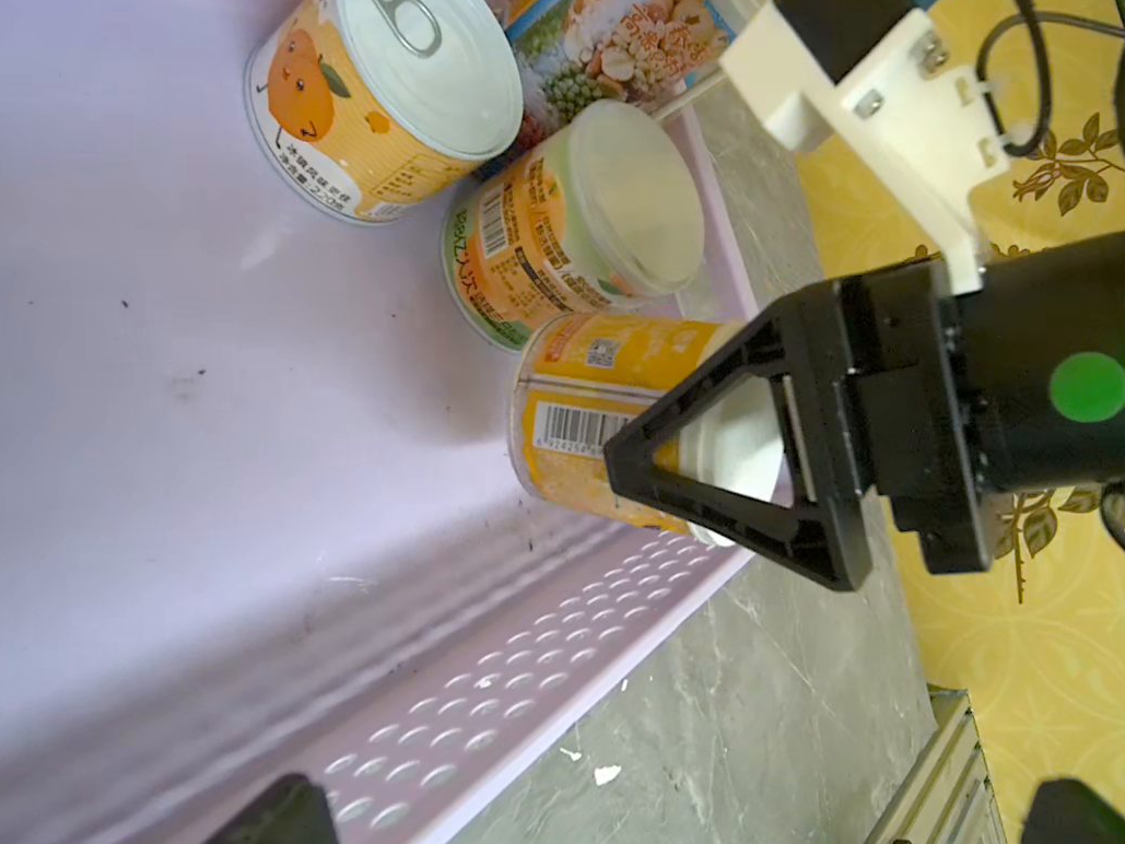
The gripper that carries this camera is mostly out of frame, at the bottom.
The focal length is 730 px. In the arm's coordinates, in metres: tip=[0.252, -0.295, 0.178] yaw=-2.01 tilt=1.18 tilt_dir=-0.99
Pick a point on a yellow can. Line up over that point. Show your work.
Yellow can: at (381, 79)
Going straight down, the gripper lands at: (149, 795)
Offset right in the picture ≈ -0.008 m, after correcting for the viewing angle (in raw pixels, the point is right of the landing spot)
Offset up in the picture ≈ 0.192 m
Picture right, in the arm's axes = (cos(yaw), sin(yaw)) = (cos(-2.01), sin(-2.01)) = (-0.425, -0.905)
Picture up, in the arm's axes = (-sin(yaw), cos(yaw)) = (0.905, -0.425)
Move = offset right · picture right + offset up · picture up = -0.008 · (-0.425, -0.905) + 0.192 · (0.905, -0.425) = (0.177, -0.074) m
Goal = tip + move = (0.252, -0.295) + (0.177, -0.074) = (0.429, -0.369) m
Length of the move = √(0.177² + (-0.074)²) = 0.192 m
Lined up already (within 0.02 m)? 0.192 ≥ 0.02, so no
